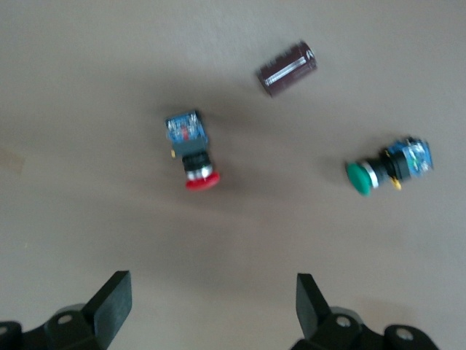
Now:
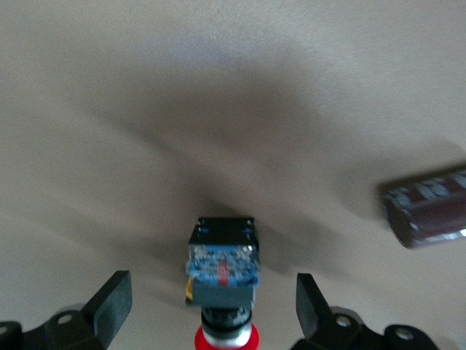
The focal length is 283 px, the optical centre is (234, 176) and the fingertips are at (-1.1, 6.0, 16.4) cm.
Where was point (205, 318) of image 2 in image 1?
[184, 165]
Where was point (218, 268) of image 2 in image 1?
[181, 131]
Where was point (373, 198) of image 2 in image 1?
[253, 79]
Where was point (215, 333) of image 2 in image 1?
[191, 171]
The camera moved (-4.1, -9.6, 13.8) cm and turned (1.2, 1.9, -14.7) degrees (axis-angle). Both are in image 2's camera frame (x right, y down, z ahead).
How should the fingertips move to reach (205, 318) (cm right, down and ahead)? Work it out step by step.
Match in image 1: (184, 165)
Lens distortion: small
Without the rotation = (184, 165) rotated by (-1.2, -1.9, 14.7) degrees = (178, 157)
Disparity in y = 157 - 318 = -161 px
Pixels from centre = 157 - 176 = -19 px
Depth = (focal length * move down - pixels from centre * move ahead) / disparity = (283 * (-9.6) - (-19) * 13.8) / (-161) = (-2716.8 - (-262.2)) / (-161) = -2454.6 / (-161) = 15.2 cm
Right of the camera = (x - centre x) * depth / focal length = (205 - 234) * 15.2 / 283 = -1.6 cm
Down from the camera = (y - centre y) * depth / focal length = (318 - 176) * 15.2 / 283 = 7.6 cm
From the fingertips = (right, down, depth) - fingertips = (-1.6, 7.6, 15.2) - (-1.1, 6.0, 16.4) = (-0.5, 1.6, -1.2) cm
Between the fingers? maybe
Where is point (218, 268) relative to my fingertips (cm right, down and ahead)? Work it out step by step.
Match in image 1: (181, 131)
Lens distortion: small
Without the rotation = (181, 131) rotated by (-1.2, -1.9, 14.7) degrees = (184, 124)
Disparity in y = 124 - 268 = -144 px
Pixels from centre = 124 - 176 = -52 px
Depth = (focal length * move down - pixels from centre * move ahead) / disparity = (283 * (-9.6) - (-52) * 13.8) / (-144) = (-2716.8 - (-717.6)) / (-144) = -1999.2 / (-144) = 13.9 cm
Right of the camera = (x - centre x) * depth / focal length = (218 - 234) * 13.9 / 283 = -0.8 cm
Down from the camera = (y - centre y) * depth / focal length = (268 - 176) * 13.9 / 283 = 4.5 cm
From the fingertips = (right, down, depth) - fingertips = (-0.8, 4.5, 13.9) - (-1.1, 6.0, 16.4) = (0.3, -1.5, -2.5) cm
Between the fingers? maybe
